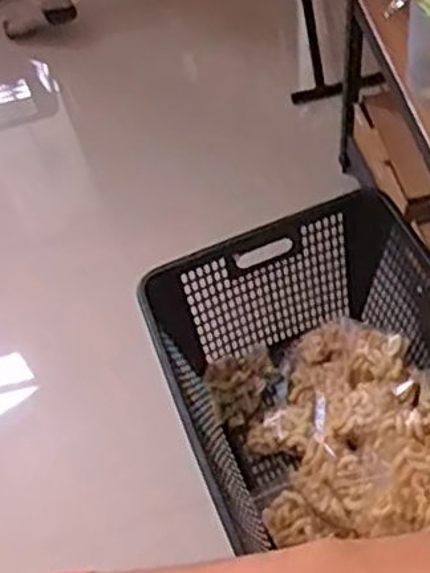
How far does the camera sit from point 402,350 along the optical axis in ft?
4.42

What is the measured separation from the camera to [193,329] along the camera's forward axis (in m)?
1.37

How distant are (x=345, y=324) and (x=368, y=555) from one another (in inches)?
45.68

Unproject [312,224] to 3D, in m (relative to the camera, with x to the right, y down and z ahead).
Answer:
(0.167, -0.105, 1.317)

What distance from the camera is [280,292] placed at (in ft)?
4.59

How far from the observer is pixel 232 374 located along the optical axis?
1.45m

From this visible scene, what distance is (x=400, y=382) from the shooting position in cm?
133.6

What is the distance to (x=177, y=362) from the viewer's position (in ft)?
4.59

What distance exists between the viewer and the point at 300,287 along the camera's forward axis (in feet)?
4.63

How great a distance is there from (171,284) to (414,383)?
443mm

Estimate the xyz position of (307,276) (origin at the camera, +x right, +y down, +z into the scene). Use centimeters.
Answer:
(16.8, -1.9, 140.4)

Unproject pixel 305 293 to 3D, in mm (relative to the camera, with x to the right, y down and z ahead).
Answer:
(168, 12, 1428)

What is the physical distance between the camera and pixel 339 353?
141.6 cm

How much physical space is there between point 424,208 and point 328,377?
350mm

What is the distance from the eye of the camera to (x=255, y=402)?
1.46 m
